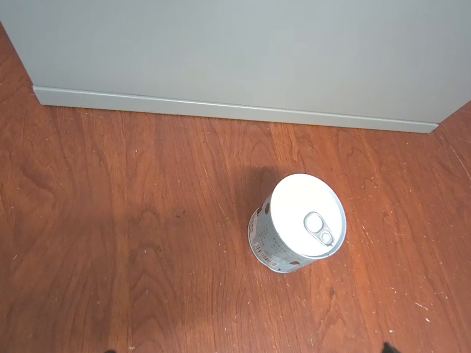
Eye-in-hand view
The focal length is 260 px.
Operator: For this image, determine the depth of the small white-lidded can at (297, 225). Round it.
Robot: 0.23m or so.
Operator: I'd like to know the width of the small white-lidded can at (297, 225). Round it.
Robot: I'd say 0.07m.
